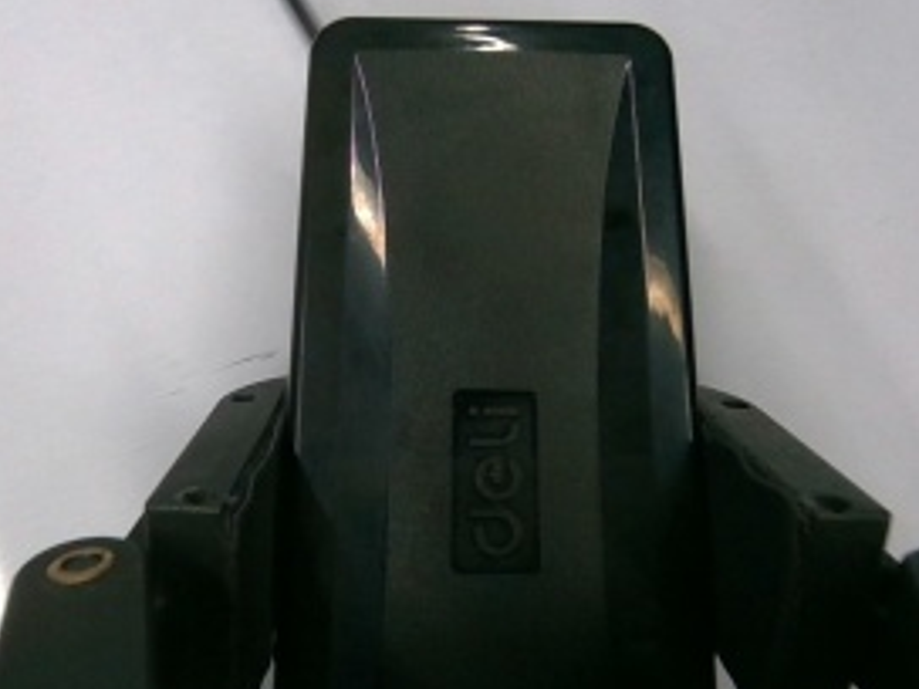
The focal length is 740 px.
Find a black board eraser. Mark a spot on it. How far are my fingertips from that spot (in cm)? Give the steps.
Where the fingertips would meet: at (462, 420), depth: about 11.2 cm
Black board eraser: at (484, 393), depth: about 7.6 cm
Ahead = object depth - fingertip depth = 7.6 - 11.2 = -3.6 cm
Right of the fingertips: about 0.0 cm
Down from the fingertips: about -0.5 cm
Straight-line distance = sqrt(ahead^2 + right^2 + down^2) = sqrt((-3.6)^2 + 0.0^2 + (-0.5)^2) = 3.6 cm
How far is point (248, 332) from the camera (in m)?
0.120
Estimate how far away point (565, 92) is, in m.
0.087
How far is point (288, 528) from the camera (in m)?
0.075
